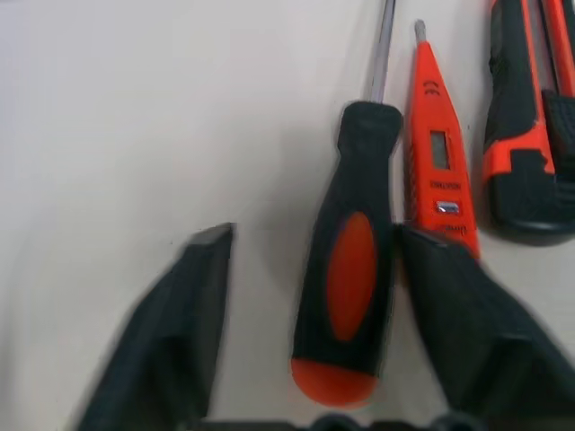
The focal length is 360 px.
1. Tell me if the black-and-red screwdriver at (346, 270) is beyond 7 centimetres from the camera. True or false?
true
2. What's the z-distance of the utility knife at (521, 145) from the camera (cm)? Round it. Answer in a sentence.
I'd say 11 centimetres.
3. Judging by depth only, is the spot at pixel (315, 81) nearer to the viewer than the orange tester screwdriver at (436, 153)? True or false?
false
